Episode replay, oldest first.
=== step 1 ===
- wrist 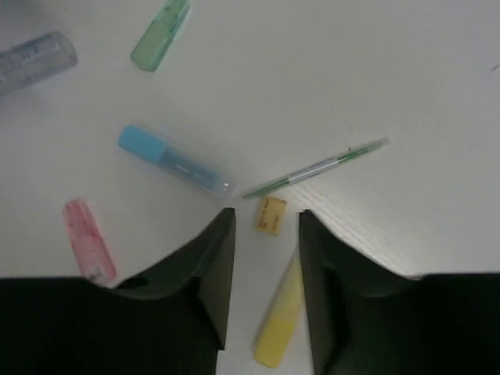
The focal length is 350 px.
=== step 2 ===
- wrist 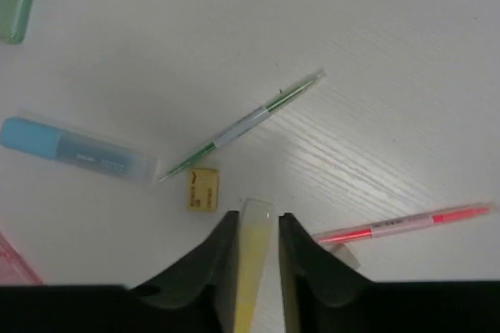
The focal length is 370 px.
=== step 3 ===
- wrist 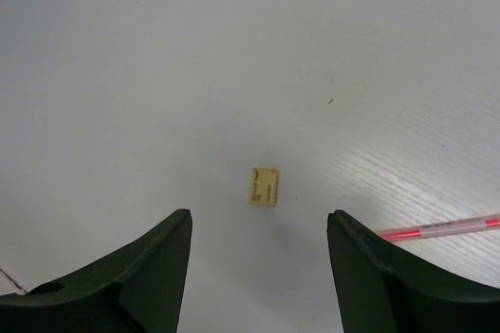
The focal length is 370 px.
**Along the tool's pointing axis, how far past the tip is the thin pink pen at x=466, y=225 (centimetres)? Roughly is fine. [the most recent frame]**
7

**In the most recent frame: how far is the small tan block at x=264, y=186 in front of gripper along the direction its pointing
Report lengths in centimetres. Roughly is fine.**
12

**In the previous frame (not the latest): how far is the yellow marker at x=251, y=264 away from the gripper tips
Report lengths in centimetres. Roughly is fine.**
15

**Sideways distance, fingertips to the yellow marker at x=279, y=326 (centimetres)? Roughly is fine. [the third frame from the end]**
right 1

